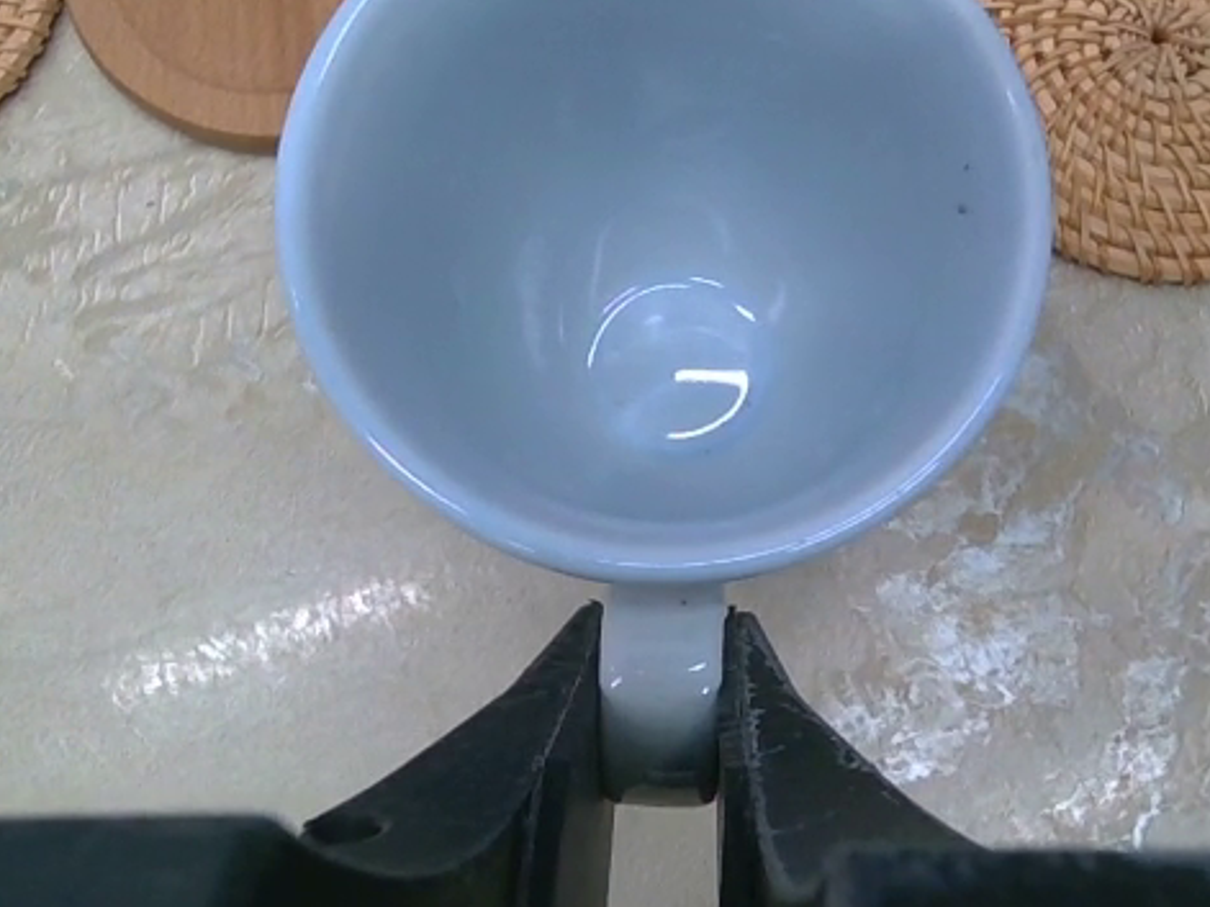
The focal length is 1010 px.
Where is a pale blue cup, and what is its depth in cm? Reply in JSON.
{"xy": [664, 165], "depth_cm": 14.7}
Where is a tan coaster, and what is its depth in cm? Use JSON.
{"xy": [1201, 34], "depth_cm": 21.9}
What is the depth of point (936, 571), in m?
0.200
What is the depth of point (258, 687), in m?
0.190
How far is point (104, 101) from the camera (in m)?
0.209
